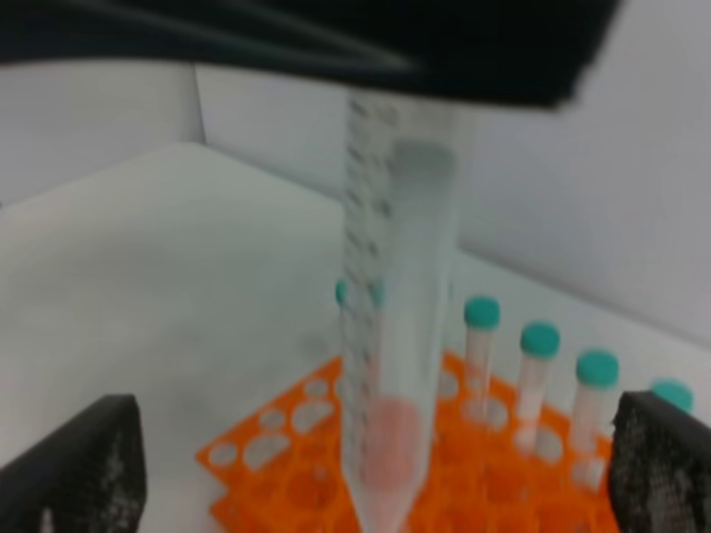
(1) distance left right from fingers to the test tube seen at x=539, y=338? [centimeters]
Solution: right by 11.0
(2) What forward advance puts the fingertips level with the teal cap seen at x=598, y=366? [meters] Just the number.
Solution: 0.223
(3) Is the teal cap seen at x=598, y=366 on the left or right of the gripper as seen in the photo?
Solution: right
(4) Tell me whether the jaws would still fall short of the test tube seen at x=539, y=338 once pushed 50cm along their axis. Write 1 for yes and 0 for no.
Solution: 0
